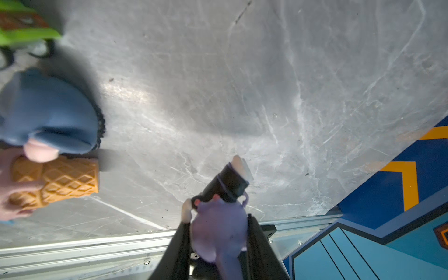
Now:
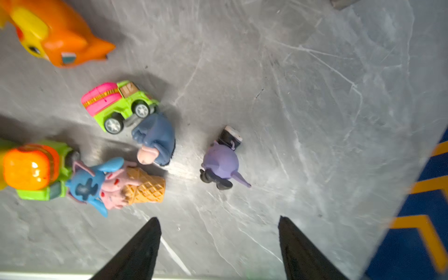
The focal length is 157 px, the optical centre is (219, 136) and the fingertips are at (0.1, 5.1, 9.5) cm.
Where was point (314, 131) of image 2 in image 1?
[327, 81]
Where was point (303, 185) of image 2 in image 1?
[294, 148]
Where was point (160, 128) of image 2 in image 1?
[34, 104]
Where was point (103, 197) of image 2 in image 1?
out of view
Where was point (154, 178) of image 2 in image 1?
[77, 165]
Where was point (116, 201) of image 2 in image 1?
[5, 216]
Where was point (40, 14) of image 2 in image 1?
out of view
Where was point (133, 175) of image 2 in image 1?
[28, 173]
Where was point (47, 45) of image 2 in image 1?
out of view
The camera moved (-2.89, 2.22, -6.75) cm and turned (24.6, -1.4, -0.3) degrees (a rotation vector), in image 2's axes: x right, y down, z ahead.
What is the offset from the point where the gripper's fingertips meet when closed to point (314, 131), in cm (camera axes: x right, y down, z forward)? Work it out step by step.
In image 1: (327, 81)
Lens distortion: small, but non-square pixels can throw off triangulation
Estimated depth ~ 20.4 cm
Right of the camera = (x - centre x) * depth / focal length = (314 - 219) * 20.4 / 157 = 12.3 cm
Down from the camera = (y - centre y) * depth / focal length = (131 - 136) * 20.4 / 157 = -0.6 cm
From the fingertips = (right, down, depth) - fingertips = (12.3, -0.6, 20.4) - (0.1, 5.1, 9.5) = (12.2, -5.7, 10.9) cm
If I closed now, would that point be between the fingertips? no
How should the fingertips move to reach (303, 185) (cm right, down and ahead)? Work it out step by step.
In image 1: (294, 148)
Lens distortion: small, but non-square pixels can throw off triangulation
Estimated depth ~ 22.2 cm
Right of the camera ~ 11.9 cm
Down from the camera ~ 6.4 cm
From the fingertips = (right, down, depth) - fingertips = (11.9, 6.4, 22.2) - (0.1, 5.1, 9.5) = (11.8, 1.3, 12.7) cm
If I closed now, would that point be between the fingertips? no
